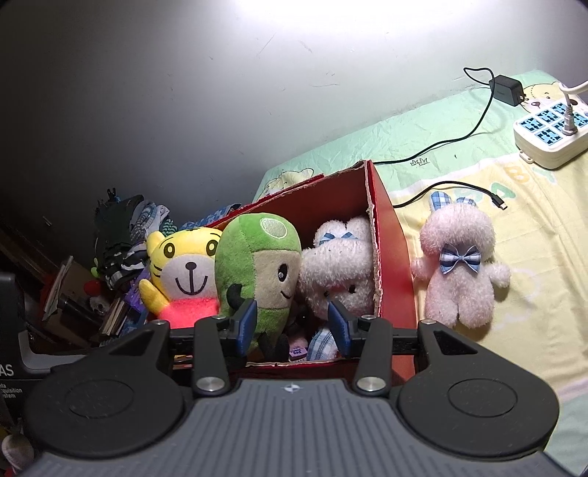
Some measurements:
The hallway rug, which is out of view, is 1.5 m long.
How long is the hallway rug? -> 1.5 m
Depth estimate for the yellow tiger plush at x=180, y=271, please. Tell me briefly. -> Estimated at 11.7 inches.
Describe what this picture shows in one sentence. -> A black gripper is in front of a box of plush toys on a bed-like surface, with another fluffy toy, a power strip and a cable nearby.
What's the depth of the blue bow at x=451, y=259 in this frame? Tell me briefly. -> Estimated at 8.5 inches.
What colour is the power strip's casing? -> White
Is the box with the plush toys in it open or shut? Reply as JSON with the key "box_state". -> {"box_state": "open"}
